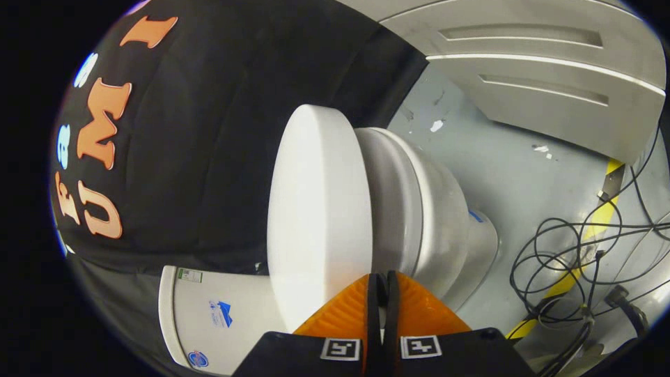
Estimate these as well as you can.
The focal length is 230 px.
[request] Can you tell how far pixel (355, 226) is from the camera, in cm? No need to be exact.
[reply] In this image, the depth of pixel (355, 226) is roughly 15 centimeters.
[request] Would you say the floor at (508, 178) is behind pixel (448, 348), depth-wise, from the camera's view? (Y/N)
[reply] Y
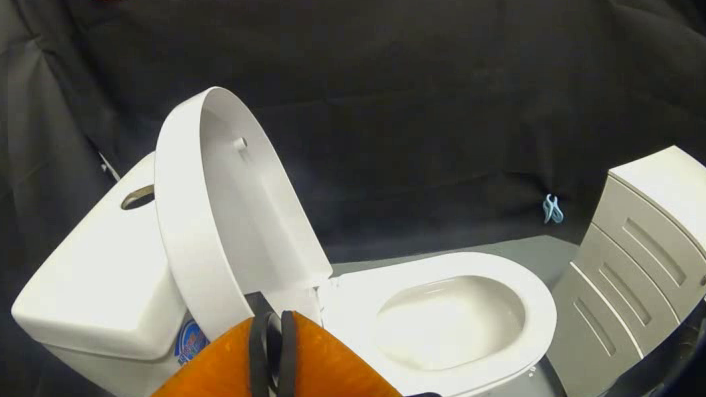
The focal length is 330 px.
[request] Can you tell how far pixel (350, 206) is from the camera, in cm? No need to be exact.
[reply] In this image, the depth of pixel (350, 206) is roughly 116 centimeters.
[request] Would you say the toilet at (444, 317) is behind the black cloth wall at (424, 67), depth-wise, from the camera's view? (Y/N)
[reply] N
